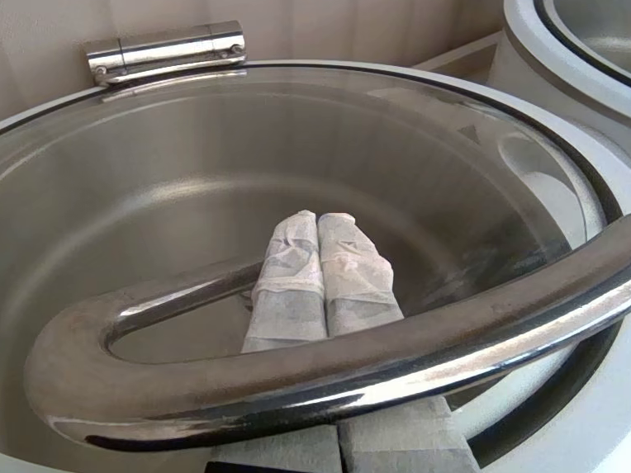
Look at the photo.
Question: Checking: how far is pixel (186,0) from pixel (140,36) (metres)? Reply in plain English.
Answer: distance from pixel (186,0) to pixel (140,36) is roughly 0.048 m

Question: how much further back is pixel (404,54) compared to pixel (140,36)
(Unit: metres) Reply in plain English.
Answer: The range offset of pixel (404,54) beyond pixel (140,36) is 0.195 m.

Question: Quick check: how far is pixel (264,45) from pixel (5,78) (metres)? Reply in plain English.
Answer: Pixel (264,45) and pixel (5,78) sit about 0.212 m from each other.

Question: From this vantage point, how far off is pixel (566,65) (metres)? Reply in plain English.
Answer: The camera sees pixel (566,65) at a depth of 0.386 m.

